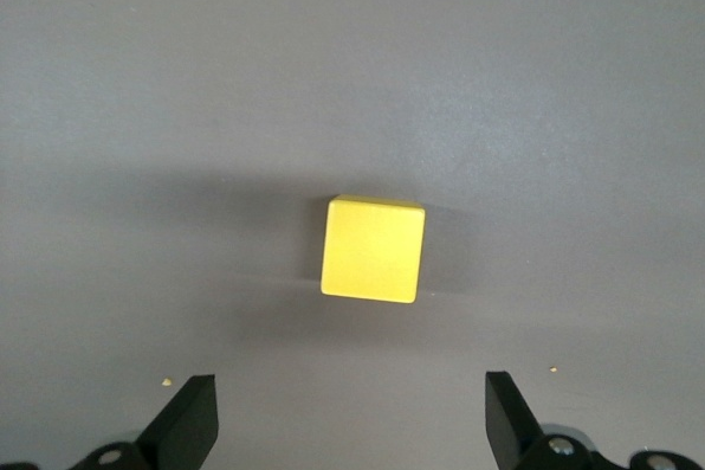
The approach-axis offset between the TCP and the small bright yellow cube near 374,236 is 2.9 in.
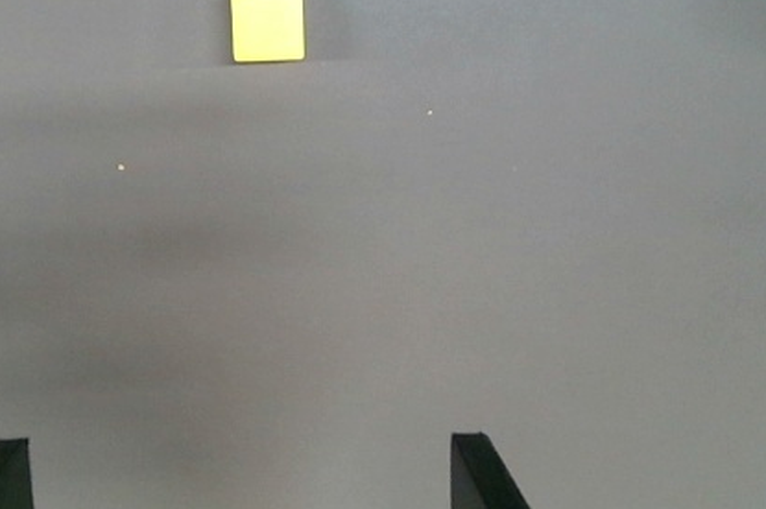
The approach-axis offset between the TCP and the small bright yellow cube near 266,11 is 14.1 in.
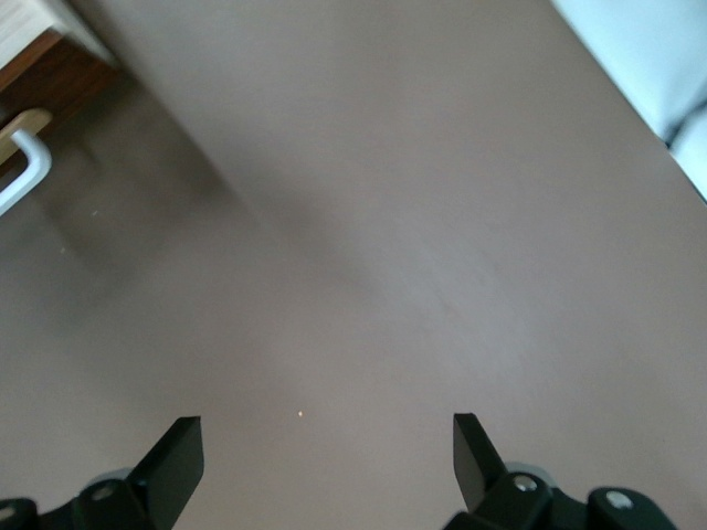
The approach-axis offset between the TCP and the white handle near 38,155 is 6.9 in.
